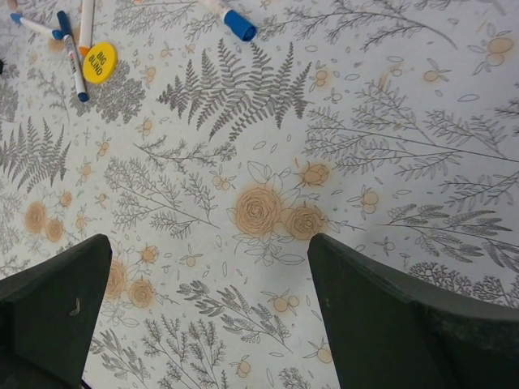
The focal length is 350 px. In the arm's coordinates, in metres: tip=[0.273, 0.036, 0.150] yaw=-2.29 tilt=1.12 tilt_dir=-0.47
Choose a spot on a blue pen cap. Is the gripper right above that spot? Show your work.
Blue pen cap: at (239, 24)
Going straight down, the gripper lands at: (297, 251)
Offset right in the image ~ -0.038 m
Offset up in the image ~ 0.204 m
Image right, in the arm's axes = (cos(yaw), sin(yaw)) = (cos(-2.29), sin(-2.29)) = (-0.659, -0.752)
Image up, in the arm's axes = (-sin(yaw), cos(yaw)) = (0.752, -0.659)
Move = offset right * image right + offset up * image up = -0.038 * (-0.659, -0.752) + 0.204 * (0.752, -0.659) = (0.178, -0.106) m
Target = tip + move = (0.273, 0.036) + (0.178, -0.106) = (0.451, -0.070) m
Length of the move = sqrt(0.178**2 + (-0.106)**2) = 0.207 m
Lined up (within 0.02 m)? 0.207 >= 0.02, so no
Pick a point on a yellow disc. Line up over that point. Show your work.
Yellow disc: at (100, 57)
Going straight down, the gripper lands at: (297, 251)
Offset right in the image ~ -0.218 m
Offset up in the image ~ 0.231 m
Image right, in the arm's axes = (cos(yaw), sin(yaw)) = (cos(-2.29), sin(-2.29)) = (-0.659, -0.752)
Image up, in the arm's axes = (-sin(yaw), cos(yaw)) = (0.752, -0.659)
Move = offset right * image right + offset up * image up = -0.218 * (-0.659, -0.752) + 0.231 * (0.752, -0.659) = (0.317, 0.012) m
Target = tip + move = (0.273, 0.036) + (0.317, 0.012) = (0.590, 0.048) m
Length of the move = sqrt(0.317**2 + 0.012**2) = 0.317 m
Lined up to begin with (within 0.02 m)? 0.317 >= 0.02, so no
